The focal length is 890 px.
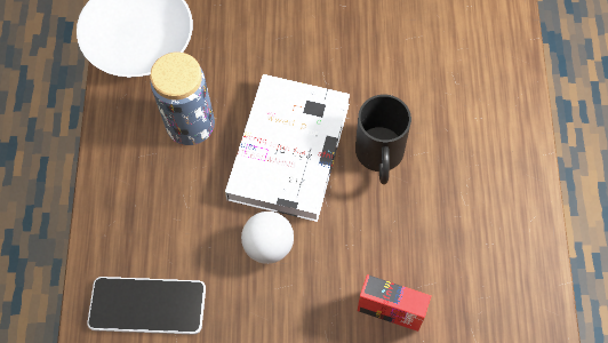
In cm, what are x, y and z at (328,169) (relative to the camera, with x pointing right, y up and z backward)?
(3.3, 0.2, -119.4)

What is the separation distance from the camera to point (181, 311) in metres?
1.146

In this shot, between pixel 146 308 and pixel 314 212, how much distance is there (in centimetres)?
24.3

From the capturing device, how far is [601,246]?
2065mm

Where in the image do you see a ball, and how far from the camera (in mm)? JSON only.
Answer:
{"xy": [268, 237], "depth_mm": 1123}

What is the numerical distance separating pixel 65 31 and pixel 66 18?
3.7 cm

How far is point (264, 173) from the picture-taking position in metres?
1.193

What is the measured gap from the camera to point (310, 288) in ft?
3.816

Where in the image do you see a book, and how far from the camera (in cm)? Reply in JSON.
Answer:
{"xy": [288, 148], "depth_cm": 120.7}

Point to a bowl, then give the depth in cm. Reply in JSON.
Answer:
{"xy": [133, 26], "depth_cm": 131.4}

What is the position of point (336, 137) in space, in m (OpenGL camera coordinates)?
(0.044, 0.046, -1.212)

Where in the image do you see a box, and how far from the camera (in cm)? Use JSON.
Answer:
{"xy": [393, 303], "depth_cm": 107.8}

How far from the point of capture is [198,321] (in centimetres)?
114.1

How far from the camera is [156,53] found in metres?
1.297

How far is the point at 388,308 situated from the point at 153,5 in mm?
569

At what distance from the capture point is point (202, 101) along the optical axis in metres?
1.154

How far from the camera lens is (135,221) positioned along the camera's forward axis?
120.3 centimetres

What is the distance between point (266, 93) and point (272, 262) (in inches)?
9.56
